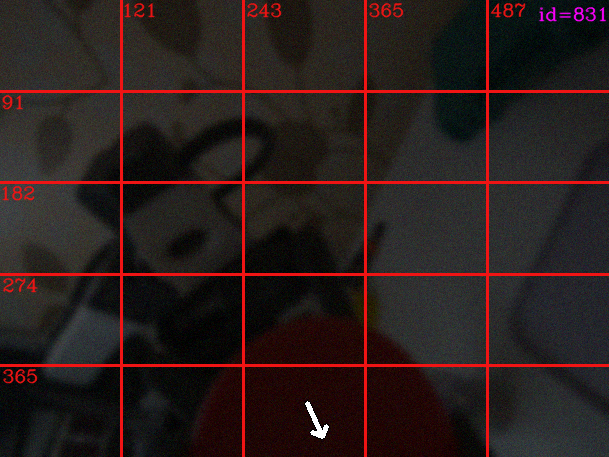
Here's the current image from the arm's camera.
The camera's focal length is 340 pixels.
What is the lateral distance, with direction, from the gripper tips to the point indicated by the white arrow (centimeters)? Something like 0.2 cm right.
